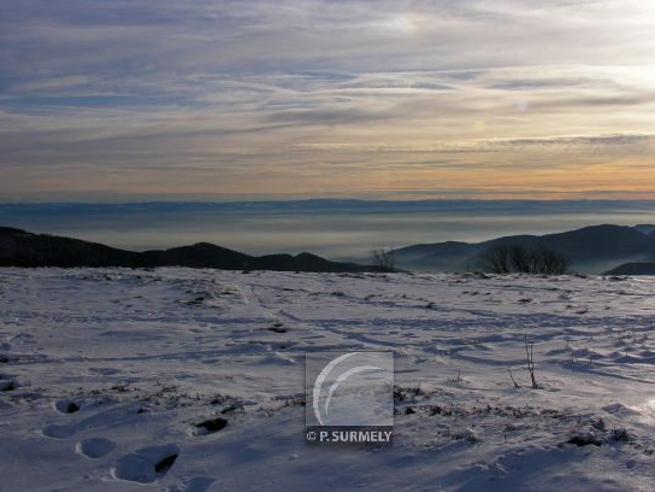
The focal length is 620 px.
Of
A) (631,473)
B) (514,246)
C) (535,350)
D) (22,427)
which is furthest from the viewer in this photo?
(514,246)

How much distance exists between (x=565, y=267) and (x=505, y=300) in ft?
119

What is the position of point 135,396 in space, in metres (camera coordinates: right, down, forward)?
(-2.47, 1.93, 8.01)

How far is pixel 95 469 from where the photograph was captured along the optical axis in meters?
5.92

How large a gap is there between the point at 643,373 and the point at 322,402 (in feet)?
16.9

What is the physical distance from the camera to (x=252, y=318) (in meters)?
15.7

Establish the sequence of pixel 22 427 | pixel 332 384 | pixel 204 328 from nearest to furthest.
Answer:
pixel 22 427, pixel 332 384, pixel 204 328

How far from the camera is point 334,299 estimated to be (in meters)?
19.7

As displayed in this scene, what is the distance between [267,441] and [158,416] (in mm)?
1600

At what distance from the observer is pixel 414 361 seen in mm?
10807

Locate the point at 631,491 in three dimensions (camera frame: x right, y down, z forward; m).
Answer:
(2.43, 1.96, 4.83)

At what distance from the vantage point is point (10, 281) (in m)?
22.2

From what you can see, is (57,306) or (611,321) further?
(57,306)

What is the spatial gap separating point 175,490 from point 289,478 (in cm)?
100

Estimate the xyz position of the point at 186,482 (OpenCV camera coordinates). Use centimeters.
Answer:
(-127, 213, 559)

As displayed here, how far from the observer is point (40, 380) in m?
9.37

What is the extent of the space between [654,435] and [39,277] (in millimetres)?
22532

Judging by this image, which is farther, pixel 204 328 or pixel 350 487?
pixel 204 328

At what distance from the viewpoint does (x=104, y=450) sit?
6409 mm

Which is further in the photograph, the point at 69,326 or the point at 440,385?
the point at 69,326

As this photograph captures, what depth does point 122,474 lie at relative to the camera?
5.87m

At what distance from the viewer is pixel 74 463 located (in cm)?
606

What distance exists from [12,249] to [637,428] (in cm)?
4701
